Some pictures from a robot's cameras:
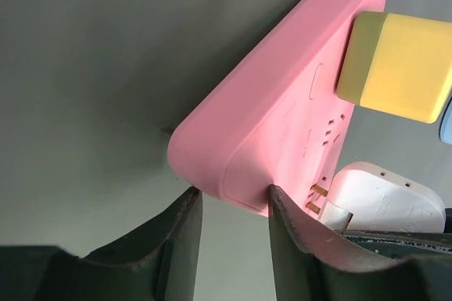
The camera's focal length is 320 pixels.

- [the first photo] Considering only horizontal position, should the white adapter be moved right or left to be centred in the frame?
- left
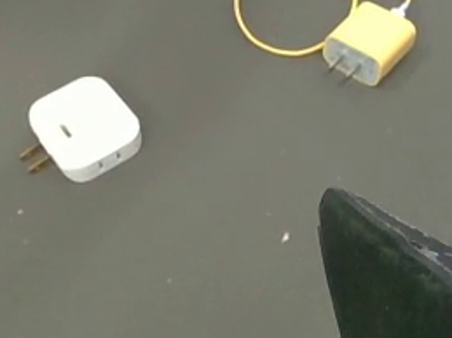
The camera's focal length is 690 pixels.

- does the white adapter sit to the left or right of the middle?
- left
